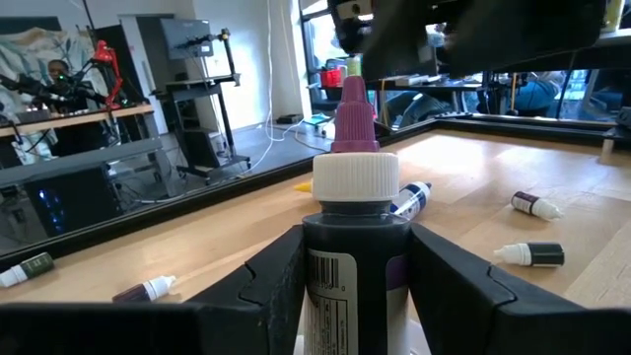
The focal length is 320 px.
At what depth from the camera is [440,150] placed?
23.03 inches

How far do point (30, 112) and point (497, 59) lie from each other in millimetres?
3513

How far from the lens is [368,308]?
0.09 metres

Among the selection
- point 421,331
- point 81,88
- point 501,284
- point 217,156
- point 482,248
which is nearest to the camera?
point 501,284

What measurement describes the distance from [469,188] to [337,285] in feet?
1.25

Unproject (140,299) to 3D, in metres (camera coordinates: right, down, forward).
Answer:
(-0.148, 0.099, 0.264)

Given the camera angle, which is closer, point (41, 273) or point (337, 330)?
point (337, 330)

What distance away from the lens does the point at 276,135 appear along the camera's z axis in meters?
4.98

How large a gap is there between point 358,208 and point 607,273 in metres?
0.27

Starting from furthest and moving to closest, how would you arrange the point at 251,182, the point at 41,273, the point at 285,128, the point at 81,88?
the point at 285,128 → the point at 81,88 → the point at 251,182 → the point at 41,273

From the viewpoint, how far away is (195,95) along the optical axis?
336.7cm

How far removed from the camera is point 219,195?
0.47 meters

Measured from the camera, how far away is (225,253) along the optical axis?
33.8 centimetres

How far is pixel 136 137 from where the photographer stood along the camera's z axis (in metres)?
3.20

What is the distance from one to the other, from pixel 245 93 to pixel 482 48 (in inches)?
209.80

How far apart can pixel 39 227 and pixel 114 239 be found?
3130 mm

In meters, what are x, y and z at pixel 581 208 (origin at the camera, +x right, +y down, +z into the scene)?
(0.283, 0.030, 0.340)

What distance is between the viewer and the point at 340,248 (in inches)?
3.53

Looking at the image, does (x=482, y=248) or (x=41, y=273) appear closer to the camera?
(x=482, y=248)

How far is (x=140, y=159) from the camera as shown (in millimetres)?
3440

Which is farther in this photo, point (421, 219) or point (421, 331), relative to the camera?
point (421, 219)

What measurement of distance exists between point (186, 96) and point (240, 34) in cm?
208.7

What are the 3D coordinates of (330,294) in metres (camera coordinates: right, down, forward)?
(0.004, 0.033, 0.091)
